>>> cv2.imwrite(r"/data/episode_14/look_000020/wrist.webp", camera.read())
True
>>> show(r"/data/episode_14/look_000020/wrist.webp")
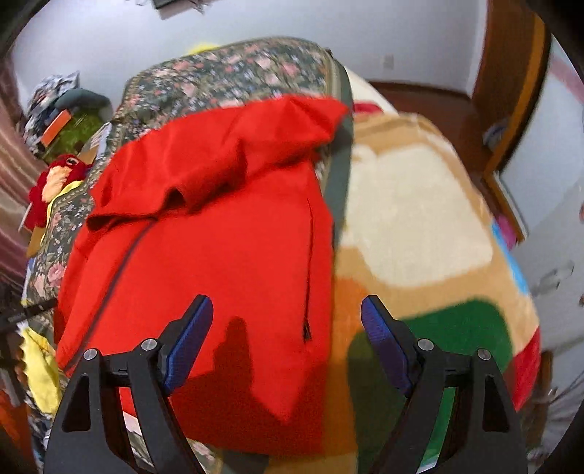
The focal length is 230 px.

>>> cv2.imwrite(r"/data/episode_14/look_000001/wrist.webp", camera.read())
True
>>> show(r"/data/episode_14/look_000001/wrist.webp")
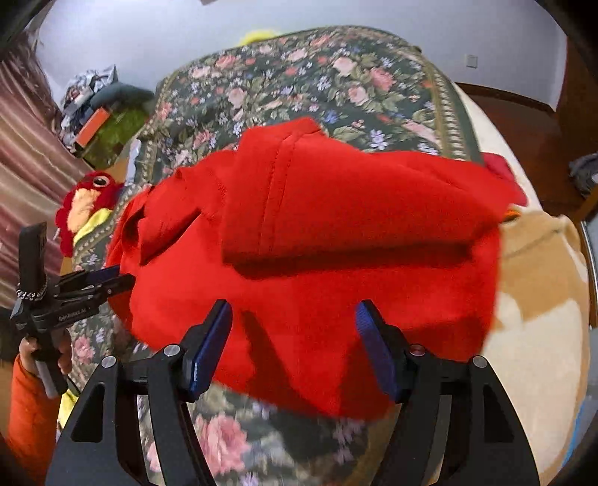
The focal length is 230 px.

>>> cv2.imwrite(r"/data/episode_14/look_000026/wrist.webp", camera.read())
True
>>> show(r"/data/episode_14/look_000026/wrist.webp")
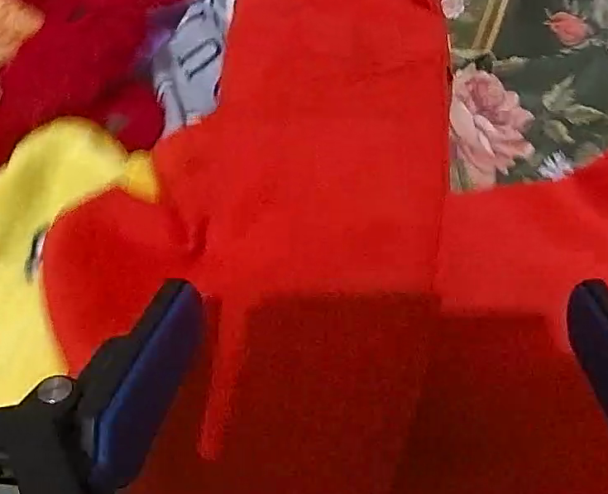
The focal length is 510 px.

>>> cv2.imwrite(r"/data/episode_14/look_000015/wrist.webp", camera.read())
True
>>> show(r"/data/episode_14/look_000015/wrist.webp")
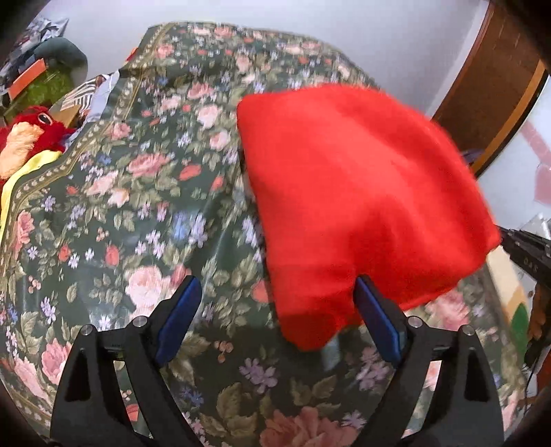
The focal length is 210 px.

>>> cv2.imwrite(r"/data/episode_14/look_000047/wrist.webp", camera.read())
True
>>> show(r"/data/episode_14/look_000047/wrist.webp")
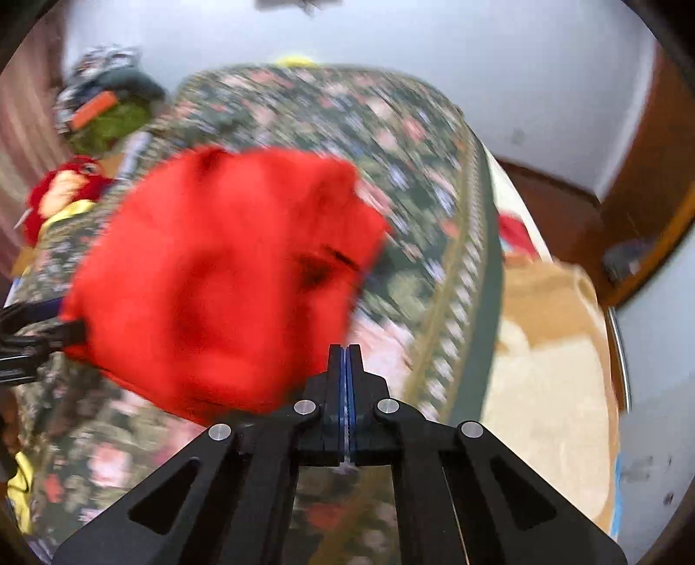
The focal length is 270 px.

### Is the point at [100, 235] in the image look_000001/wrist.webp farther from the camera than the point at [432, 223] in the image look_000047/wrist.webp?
Yes

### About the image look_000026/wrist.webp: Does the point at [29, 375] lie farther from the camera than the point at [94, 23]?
No

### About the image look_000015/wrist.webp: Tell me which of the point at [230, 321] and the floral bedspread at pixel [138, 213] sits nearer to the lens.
point at [230, 321]

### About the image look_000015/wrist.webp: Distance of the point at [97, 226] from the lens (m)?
0.159

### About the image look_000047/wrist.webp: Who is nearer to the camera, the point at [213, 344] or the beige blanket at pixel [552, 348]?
point at [213, 344]

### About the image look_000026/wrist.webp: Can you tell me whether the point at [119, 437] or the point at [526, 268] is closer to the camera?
point at [119, 437]

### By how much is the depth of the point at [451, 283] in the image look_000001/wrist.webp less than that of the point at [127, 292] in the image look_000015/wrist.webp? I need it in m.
0.027

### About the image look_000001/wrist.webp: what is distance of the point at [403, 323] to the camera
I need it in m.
0.117

